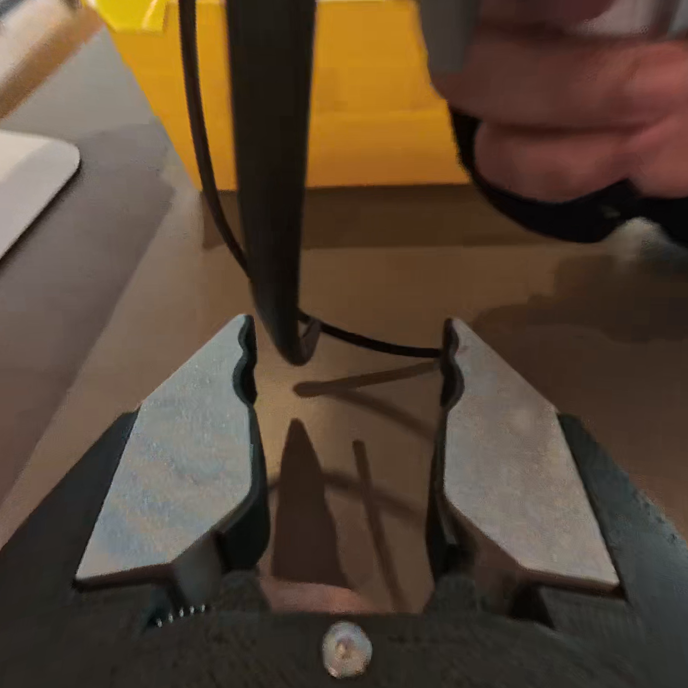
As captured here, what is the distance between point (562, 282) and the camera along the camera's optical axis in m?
0.221

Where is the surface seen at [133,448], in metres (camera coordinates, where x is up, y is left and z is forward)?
(-0.020, 0.041, 0.082)

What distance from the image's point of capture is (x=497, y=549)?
0.063 m

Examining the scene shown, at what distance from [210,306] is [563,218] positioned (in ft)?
0.545

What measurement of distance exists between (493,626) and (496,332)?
171 mm

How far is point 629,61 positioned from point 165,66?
19.0 cm

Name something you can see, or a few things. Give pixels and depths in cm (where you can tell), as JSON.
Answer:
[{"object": "brown table", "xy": [554, 344], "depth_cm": 20.2}, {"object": "thinner strand", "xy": [381, 344]}, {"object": "yellow bin", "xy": [359, 83], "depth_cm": 20.1}]

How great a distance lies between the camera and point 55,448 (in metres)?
0.183

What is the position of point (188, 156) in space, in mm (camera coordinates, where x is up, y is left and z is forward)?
(106, 88, 244)

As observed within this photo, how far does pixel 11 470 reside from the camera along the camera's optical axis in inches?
7.04

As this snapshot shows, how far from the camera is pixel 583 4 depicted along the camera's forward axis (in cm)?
7.8

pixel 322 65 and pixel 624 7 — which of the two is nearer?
pixel 624 7

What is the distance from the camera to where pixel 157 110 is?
218 mm

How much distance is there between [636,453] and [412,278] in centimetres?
12.9

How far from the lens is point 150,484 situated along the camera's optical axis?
74 mm

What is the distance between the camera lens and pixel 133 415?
0.090 m
